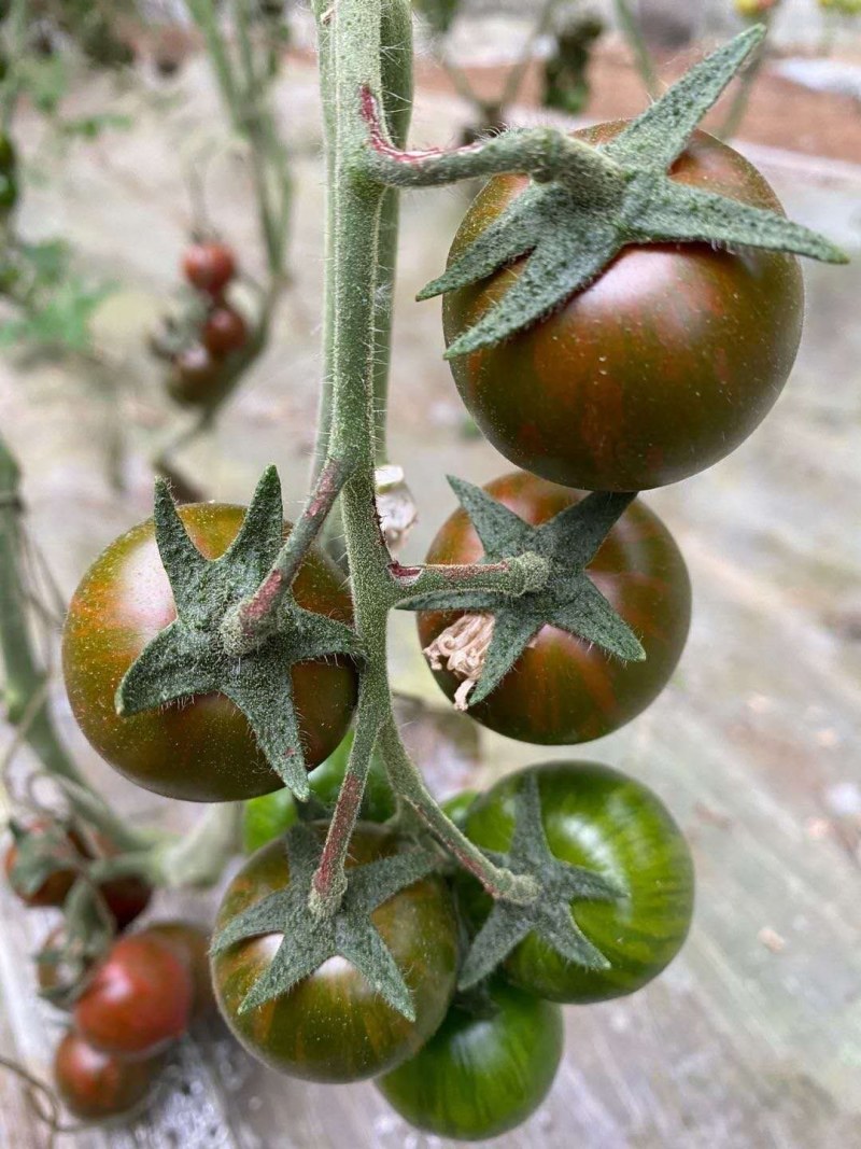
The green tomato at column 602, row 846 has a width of 3.5 cm.
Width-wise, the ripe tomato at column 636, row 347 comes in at 3.8 cm.
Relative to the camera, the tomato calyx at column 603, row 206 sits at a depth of 14.4 cm.
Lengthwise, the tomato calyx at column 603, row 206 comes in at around 4.5 cm.
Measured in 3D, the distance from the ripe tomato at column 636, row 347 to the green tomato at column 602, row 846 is 8.8 cm.
